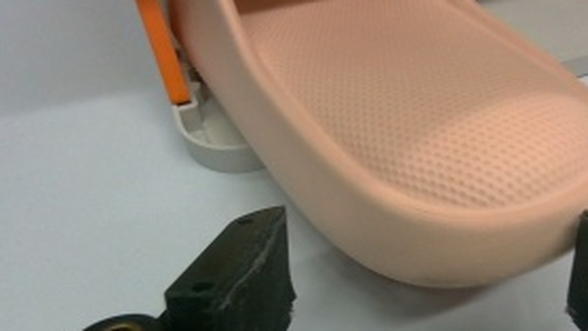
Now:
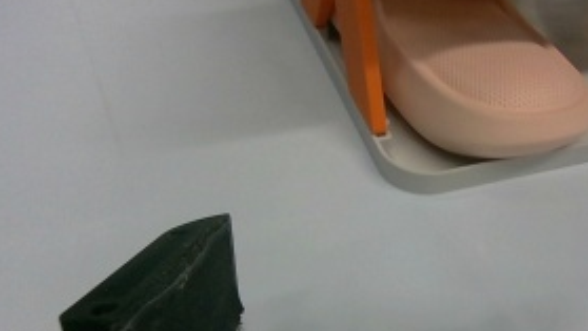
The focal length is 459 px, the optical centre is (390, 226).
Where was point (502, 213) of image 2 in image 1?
hidden
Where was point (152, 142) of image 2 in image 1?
out of view
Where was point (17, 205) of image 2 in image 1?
out of view
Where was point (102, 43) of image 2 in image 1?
out of view
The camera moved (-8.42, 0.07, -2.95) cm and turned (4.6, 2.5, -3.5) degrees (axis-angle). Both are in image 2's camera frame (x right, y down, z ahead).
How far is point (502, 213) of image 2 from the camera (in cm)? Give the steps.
Same point in image 1: hidden, so can't triangulate
Depth by eye ≈ 19.8 cm
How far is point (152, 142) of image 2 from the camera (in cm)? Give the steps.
Same point in image 1: out of view, so can't triangulate
Depth by eye ≈ 21.2 cm
